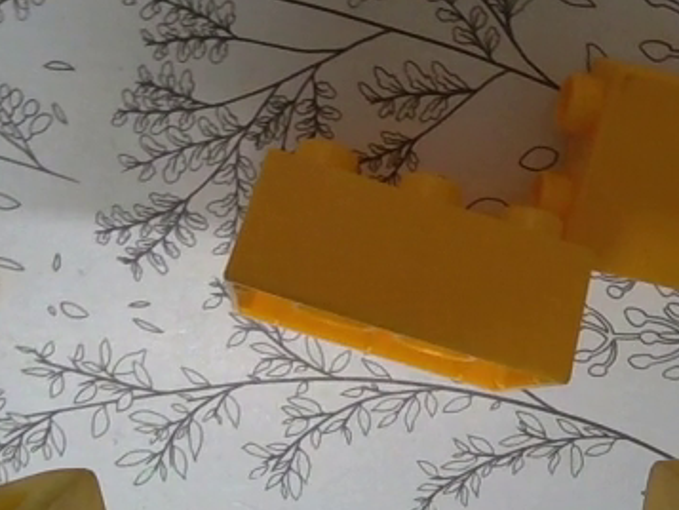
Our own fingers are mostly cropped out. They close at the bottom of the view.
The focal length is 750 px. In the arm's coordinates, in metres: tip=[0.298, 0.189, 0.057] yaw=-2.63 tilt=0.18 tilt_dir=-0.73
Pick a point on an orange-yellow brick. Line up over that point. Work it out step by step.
Orange-yellow brick: pixel (407, 265)
Going straight down, the gripper lands at: (385, 344)
Offset right in the picture ~ 0.005 m
Offset up in the picture ~ 0.027 m
Picture right, in the arm's axes = (cos(yaw), sin(yaw)) = (cos(-2.63), sin(-2.63)) = (-0.872, -0.490)
Picture up, in the arm's axes = (-sin(yaw), cos(yaw)) = (0.490, -0.872)
Move = offset right * picture right + offset up * picture up = 0.005 * (-0.872, -0.490) + 0.027 * (0.490, -0.872) = (0.009, -0.026) m
Goal = tip + move = (0.298, 0.189) + (0.009, -0.026) = (0.307, 0.163) m
Distance to move = sqrt(0.009**2 + (-0.026)**2) = 0.028 m
Lined up already (within 0.02 m)? 0.028 >= 0.02, so no
